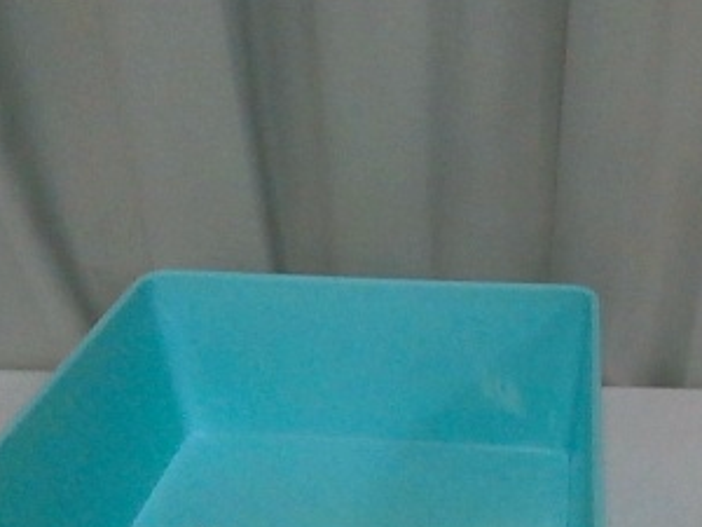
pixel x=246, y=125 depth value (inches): 20.0
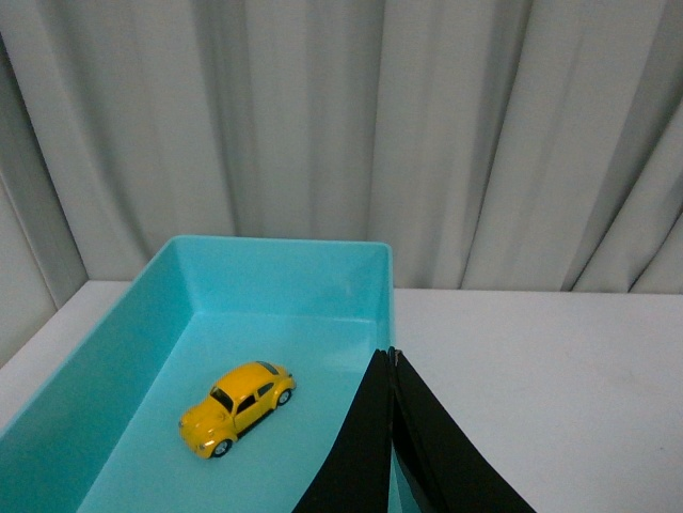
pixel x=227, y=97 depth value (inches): 17.0
